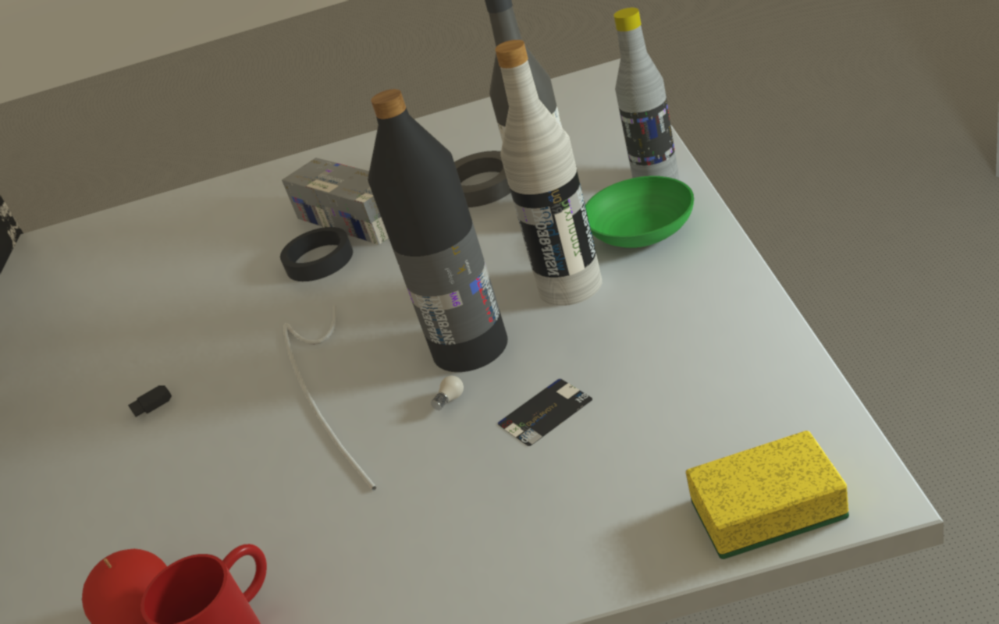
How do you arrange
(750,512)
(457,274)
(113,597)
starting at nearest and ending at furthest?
(750,512)
(113,597)
(457,274)

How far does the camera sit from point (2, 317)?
149.3 cm

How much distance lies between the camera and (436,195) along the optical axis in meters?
1.00

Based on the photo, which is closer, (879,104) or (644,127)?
(644,127)

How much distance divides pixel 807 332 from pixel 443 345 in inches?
14.84

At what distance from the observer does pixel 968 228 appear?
8.346 ft

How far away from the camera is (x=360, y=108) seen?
13.555 ft

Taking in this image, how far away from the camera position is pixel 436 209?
100.7cm

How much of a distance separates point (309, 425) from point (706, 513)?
47.0 cm

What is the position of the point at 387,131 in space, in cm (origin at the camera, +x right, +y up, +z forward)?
(-10.7, 17.3, 98.3)

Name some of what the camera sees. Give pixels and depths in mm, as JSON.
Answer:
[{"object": "bottle", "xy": [545, 189], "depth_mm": 1084}, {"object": "bulb", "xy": [447, 391], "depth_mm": 1070}]

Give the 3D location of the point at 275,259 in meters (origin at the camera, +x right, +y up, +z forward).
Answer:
(-0.312, 0.073, 1.430)

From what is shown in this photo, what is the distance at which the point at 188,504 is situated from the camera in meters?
1.06

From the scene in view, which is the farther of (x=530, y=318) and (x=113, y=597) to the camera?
(x=530, y=318)

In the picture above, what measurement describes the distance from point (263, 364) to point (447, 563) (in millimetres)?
430

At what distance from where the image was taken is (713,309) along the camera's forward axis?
3.614 feet

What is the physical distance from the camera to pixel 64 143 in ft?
15.26

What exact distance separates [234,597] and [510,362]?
15.51 inches
